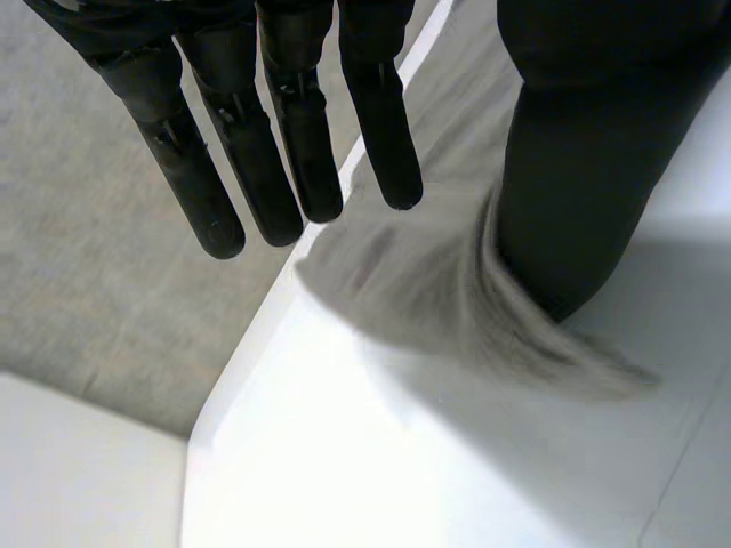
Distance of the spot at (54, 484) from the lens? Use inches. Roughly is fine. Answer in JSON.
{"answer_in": 16}

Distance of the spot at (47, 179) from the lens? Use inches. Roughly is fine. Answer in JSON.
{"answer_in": 20}

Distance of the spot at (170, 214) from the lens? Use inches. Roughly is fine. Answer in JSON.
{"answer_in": 22}

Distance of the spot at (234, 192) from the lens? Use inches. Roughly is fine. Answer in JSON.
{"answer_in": 23}

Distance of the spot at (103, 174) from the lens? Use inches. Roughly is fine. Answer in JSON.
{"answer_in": 21}

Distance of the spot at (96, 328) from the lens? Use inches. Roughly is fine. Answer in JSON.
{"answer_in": 21}

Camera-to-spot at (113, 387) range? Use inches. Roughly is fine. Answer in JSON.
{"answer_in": 22}

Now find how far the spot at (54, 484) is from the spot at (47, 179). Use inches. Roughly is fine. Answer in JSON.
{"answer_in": 13}

